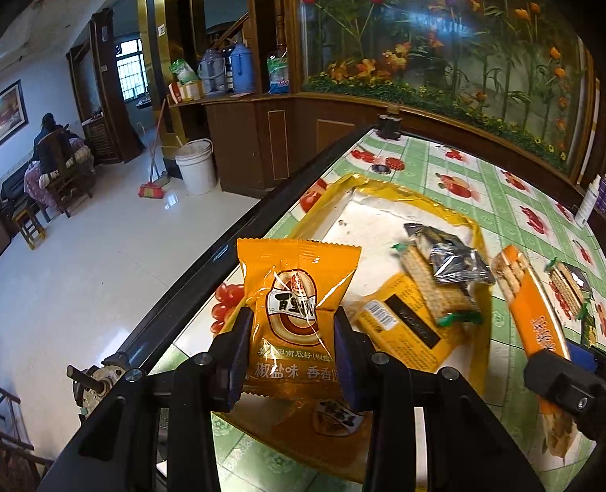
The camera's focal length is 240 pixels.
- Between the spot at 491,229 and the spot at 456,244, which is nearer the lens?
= spot at 456,244
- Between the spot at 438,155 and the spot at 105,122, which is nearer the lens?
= spot at 438,155
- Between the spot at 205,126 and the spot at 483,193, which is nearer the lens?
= spot at 483,193
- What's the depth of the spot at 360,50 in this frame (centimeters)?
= 94.0
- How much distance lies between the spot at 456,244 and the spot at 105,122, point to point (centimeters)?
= 400.0
